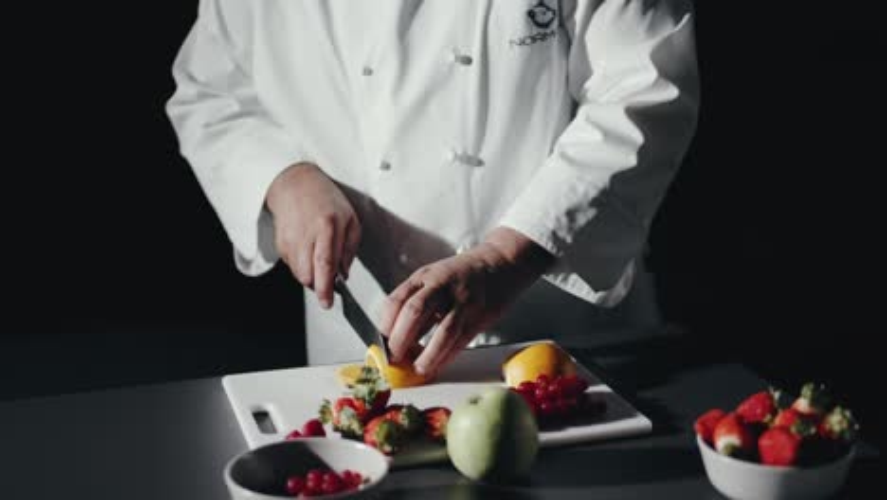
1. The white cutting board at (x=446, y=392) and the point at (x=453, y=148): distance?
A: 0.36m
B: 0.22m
A
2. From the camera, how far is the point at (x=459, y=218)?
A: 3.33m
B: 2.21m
B
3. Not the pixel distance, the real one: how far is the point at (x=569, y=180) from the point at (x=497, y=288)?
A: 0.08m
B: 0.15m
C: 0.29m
B
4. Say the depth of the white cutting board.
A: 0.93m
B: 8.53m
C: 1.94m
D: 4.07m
C
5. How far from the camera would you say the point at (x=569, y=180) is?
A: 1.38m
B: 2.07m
B
